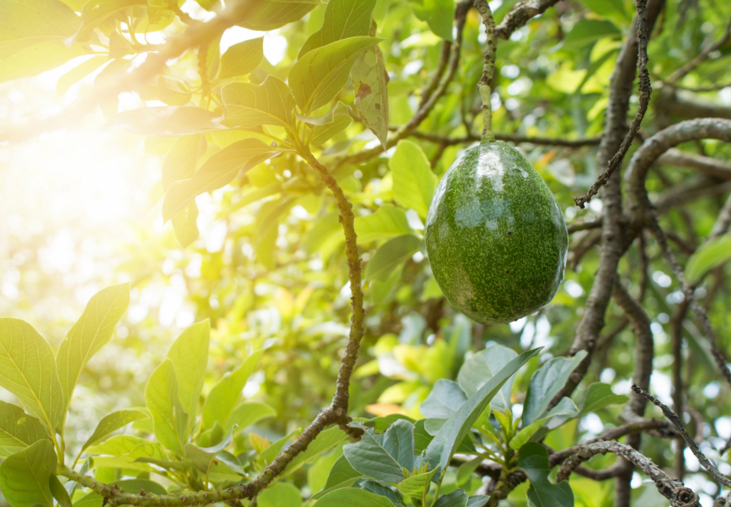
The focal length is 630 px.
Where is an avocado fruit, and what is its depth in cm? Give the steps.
Pixel: (495, 235)
Edge pixels: (484, 143), (505, 323)
Size in the image = sqrt((505 - 484)^2 + (323 - 143)^2) = 181 px
True size: about 12.2 cm
Depth = focal length * true size / size in the image = 630 * 12.2 / 181 = 42.5 cm
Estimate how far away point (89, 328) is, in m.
0.46
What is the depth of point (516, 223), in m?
0.42
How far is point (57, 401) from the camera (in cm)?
44.4
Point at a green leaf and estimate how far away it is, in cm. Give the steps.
Pixel: (90, 335)
Edge pixels: (64, 411), (121, 283)
Size in the image = sqrt((121 - 64)^2 + (411 - 283)^2) = 140 px
True size: about 10.1 cm
Depth = focal length * true size / size in the image = 630 * 10.1 / 140 = 45.5 cm
